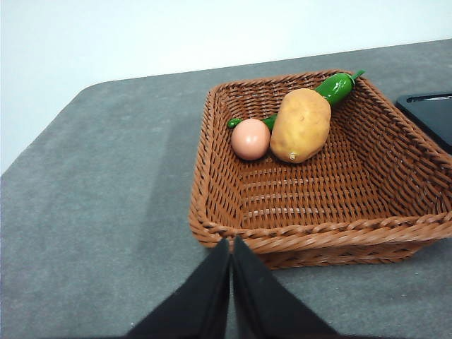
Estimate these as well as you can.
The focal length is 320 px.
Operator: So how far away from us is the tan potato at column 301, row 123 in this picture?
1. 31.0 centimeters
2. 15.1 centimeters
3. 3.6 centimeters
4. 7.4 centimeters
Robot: 1.
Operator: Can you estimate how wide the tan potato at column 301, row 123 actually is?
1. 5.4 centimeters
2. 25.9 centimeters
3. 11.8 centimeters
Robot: 1.
